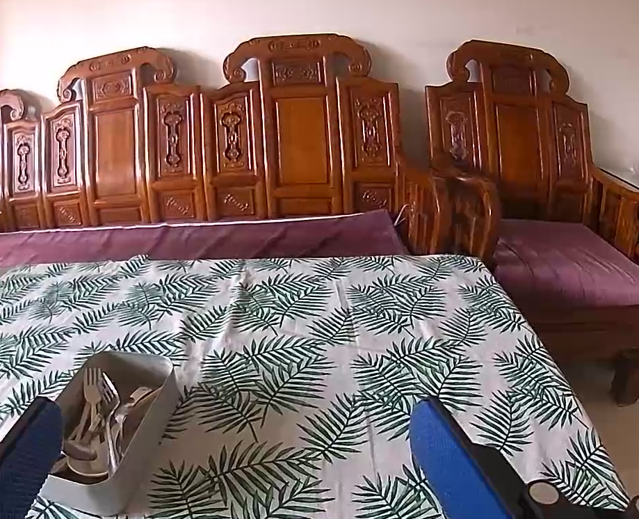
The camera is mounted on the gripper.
Operator: Point [521, 14] and point [499, 254]: distance?
1: 102 cm 2: 176 cm
Robot: 1
Operator: Point [513, 491] and point [295, 159]: distance?
1: 289 cm 2: 145 cm
Robot: 2
Operator: Point [423, 91] and point [12, 468]: distance?
1: 161 cm 2: 247 cm 3: 380 cm 4: 105 cm
Robot: 1
Operator: Estimate the camera's range to point [186, 147].
1: 210 cm 2: 146 cm 3: 303 cm
Robot: 2
Operator: What distance separates point [521, 14] from the camera?
1: 191 cm 2: 95 cm 3: 272 cm 4: 135 cm
Robot: 4
Operator: In this picture, how far from the camera is point [513, 491]?
1: 13 cm 2: 8 cm 3: 5 cm
Robot: 2
Operator: Work out which of point [499, 254] and point [423, 91] is closer to the camera.
1: point [423, 91] 2: point [499, 254]
Robot: 2
Operator: Work out whether point [12, 468] or point [295, 159] is the more distant one.
1: point [295, 159] 2: point [12, 468]
Robot: 1
